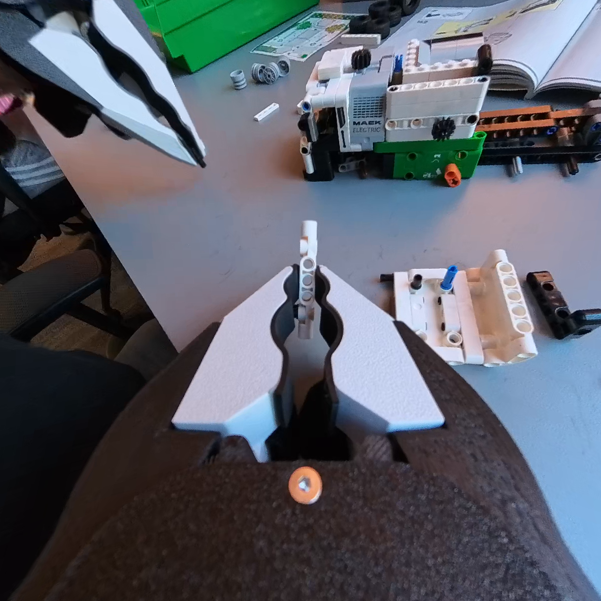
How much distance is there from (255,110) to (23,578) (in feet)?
1.332

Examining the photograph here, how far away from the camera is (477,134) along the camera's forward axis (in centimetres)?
17.4

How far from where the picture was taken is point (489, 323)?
0.459 ft

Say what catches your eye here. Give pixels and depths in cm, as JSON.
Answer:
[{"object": "white sub-assembly", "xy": [466, 315], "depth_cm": 14.2}, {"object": "part-built truck", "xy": [393, 113], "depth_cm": 17.2}, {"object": "green bin", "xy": [224, 11], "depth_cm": 38.9}, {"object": "open instruction booklet", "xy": [547, 36], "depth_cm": 23.0}, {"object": "white beam", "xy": [307, 281], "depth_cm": 13.0}]

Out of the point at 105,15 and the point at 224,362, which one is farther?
the point at 105,15

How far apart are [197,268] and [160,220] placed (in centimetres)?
8.0

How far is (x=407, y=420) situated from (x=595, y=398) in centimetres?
12.2

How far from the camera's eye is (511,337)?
12.2 cm

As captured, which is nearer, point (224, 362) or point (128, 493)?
point (128, 493)

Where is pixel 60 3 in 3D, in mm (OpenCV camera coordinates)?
(-148, -185, 173)

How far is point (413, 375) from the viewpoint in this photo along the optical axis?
2.93 inches

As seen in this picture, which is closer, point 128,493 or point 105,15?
point 128,493

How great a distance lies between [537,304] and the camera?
0.144 m

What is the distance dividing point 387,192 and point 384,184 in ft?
0.035

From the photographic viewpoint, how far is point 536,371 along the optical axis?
0.129 meters

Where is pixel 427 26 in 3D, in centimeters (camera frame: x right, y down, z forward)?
(15.8, -33.9, 32.5)

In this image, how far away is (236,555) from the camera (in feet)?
0.140

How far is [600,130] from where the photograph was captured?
16.9 centimetres
